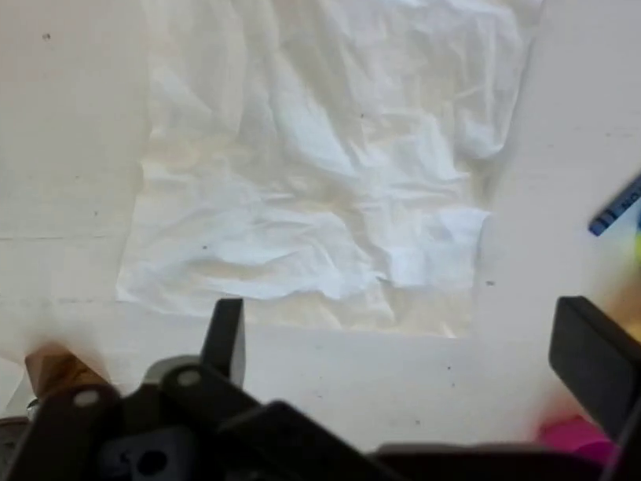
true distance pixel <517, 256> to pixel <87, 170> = 9.9 in
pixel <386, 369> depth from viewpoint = 14.6 in
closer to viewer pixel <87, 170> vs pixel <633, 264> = pixel <87, 170>
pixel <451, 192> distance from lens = 12.8 in
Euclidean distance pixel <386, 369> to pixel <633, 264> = 6.7 in
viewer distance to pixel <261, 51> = 10.9 in
